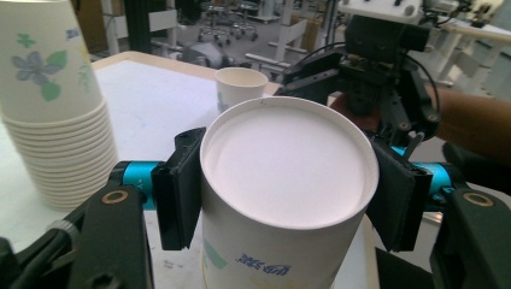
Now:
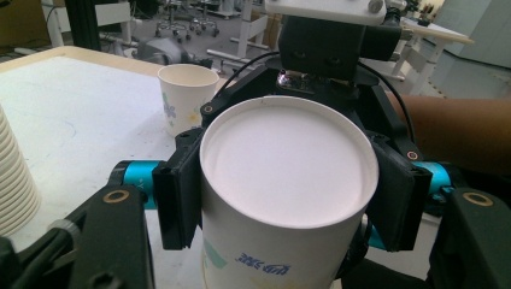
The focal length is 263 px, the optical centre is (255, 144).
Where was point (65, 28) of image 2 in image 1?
[122, 34]
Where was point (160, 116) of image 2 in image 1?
[212, 113]
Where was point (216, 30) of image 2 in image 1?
[255, 35]
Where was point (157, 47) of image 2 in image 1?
[200, 51]
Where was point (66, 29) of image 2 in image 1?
[123, 35]
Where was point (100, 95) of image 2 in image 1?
[161, 94]
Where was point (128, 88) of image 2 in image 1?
[183, 88]
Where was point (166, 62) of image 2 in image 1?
[208, 65]
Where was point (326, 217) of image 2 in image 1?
on the gripper
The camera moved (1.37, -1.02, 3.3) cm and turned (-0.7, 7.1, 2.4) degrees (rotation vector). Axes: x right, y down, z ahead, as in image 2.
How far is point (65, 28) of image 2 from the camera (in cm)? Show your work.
In image 1: (122, 34)
Lens distortion: small
Without the rotation = (122, 34) rotated by (0.7, -7.1, -2.4) degrees = (72, 28)
Disparity in x = 72 - 65 = 7 px, too small to triangulate
Estimated depth: about 177.2 cm
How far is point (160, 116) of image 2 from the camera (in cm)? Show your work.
In image 1: (212, 113)
Lens distortion: small
Without the rotation = (212, 113) rotated by (0.7, -7.1, -2.4) degrees = (176, 111)
Disparity in x = 176 - 160 = 16 px
Pixels from centre = 176 - 255 = -79 px
Depth = (focal length * move right - pixels from centre * move ahead) / disparity = (263 * 1.37 - (-79) * 3.3) / 16 = (360.31 - (-260.7)) / 16 = 621.01 / 16 = 38.8 cm
